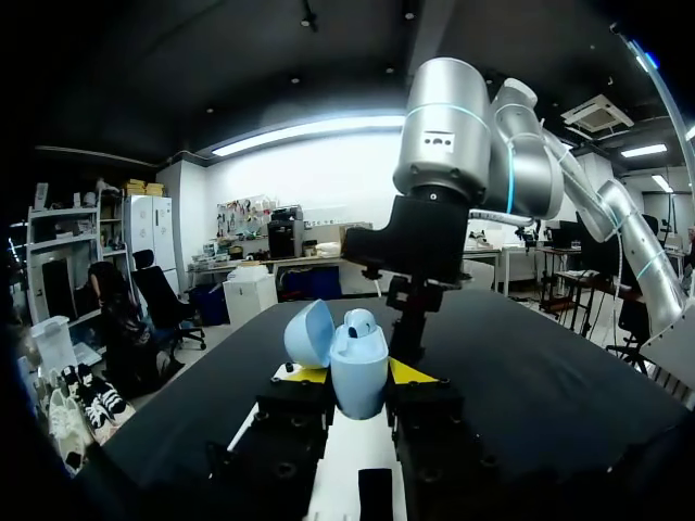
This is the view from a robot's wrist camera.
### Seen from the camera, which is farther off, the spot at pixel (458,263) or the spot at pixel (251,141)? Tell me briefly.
the spot at pixel (251,141)

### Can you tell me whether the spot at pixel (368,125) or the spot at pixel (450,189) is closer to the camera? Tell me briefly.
The spot at pixel (450,189) is closest.

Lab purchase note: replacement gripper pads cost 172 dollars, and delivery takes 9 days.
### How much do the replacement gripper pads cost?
The replacement gripper pads cost 172 dollars.

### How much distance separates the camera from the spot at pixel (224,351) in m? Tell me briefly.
0.36 meters or so.

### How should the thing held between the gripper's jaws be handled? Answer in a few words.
Gently, without squeezing hard.

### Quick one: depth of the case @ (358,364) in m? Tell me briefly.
Estimated at 0.09 meters.

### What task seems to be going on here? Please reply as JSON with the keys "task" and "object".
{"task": "holding an object in a gripper above a table", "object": "small light blue case with its lid open"}

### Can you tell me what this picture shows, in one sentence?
A gripper holds a small, open light blue case over a dark table, with a silver robot arm nearby and a cluttered lab or workshop in the background.

